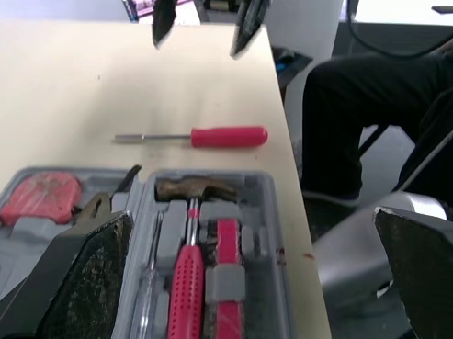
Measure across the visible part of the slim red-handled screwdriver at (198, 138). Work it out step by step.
Real size: about 16.9 cm
Edge pixels: (115, 141), (267, 136)
Size in the image = sqrt((267 - 115)^2 + (141 - 136)^2) = 152 px
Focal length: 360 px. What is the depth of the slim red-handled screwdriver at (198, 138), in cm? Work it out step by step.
Distance = focal length * real size / size in the image = 360 * 16.9 / 152 = 40.0 cm
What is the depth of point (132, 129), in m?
0.421
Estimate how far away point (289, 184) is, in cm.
35.6
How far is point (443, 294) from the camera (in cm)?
7.4
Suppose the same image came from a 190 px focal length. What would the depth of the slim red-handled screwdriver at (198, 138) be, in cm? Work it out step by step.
Distance = focal length * real size / size in the image = 190 * 16.9 / 152 = 21.1 cm
